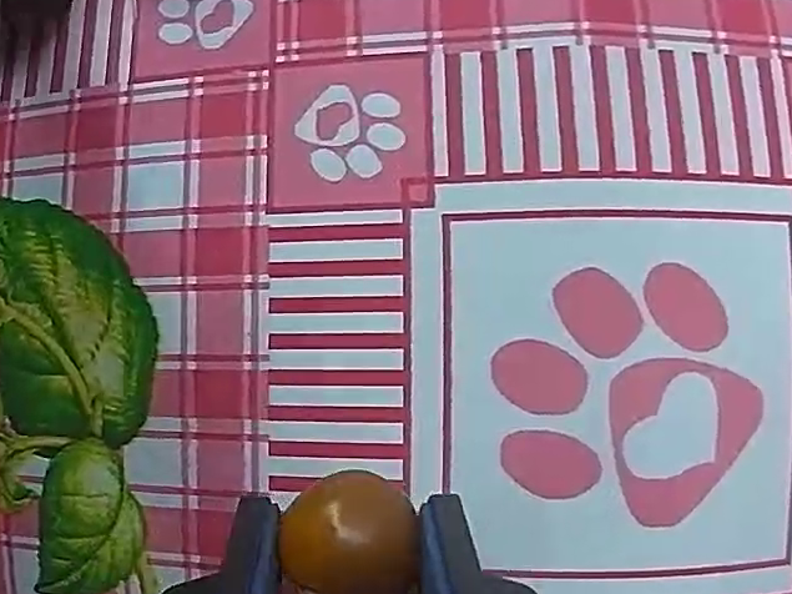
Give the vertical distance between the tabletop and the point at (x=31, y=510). Relative to the tabletop, the height of the point at (x=31, y=510) is 0.0 centimetres.
